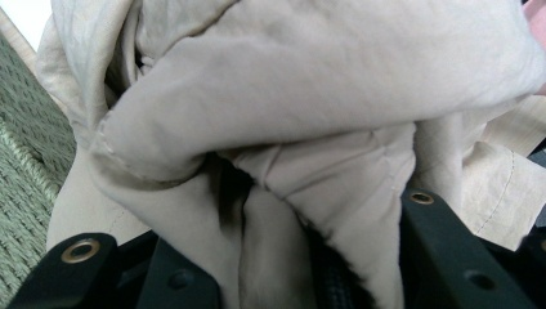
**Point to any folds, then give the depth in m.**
<290, 97>, 0.052 m

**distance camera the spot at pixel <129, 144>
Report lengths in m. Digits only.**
0.056

